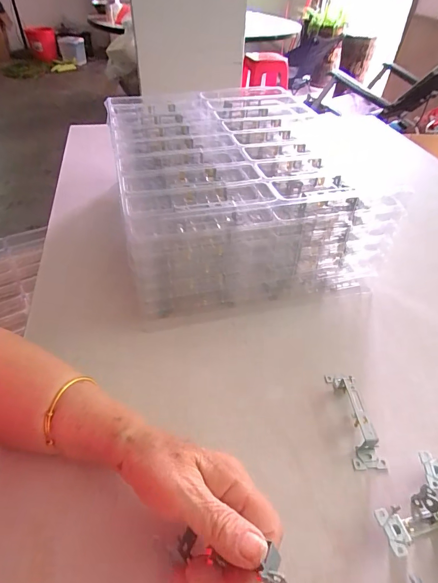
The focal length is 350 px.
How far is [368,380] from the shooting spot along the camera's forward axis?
425mm

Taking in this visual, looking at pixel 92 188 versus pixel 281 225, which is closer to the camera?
pixel 281 225

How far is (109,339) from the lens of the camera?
0.452 metres

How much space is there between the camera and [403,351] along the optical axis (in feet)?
1.528

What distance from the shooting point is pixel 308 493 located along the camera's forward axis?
1.058 feet

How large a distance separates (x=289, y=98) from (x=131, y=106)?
0.997 ft

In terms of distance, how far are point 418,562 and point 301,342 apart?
0.232m

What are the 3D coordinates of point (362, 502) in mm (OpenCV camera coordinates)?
(130, 191, 319)

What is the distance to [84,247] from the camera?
1.916ft

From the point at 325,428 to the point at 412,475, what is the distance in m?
0.085

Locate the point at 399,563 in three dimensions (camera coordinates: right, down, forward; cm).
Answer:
(14.6, 22.0, 28.5)

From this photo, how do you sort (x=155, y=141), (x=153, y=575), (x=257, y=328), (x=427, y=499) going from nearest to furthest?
(x=153, y=575) → (x=427, y=499) → (x=257, y=328) → (x=155, y=141)

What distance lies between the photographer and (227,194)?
0.450 m

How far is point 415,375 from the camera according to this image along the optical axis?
438mm

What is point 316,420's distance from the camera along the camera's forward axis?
37.7 cm

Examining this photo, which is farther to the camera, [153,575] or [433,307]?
[433,307]

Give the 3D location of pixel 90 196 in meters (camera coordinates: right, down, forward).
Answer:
(-0.268, -0.198, 0.734)

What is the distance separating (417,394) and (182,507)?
320 millimetres

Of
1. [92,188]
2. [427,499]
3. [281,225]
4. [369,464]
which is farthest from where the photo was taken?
[92,188]

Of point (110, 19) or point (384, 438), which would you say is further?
point (110, 19)

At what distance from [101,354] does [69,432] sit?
14.6 centimetres

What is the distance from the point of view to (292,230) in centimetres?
40.9

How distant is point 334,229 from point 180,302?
0.718 feet
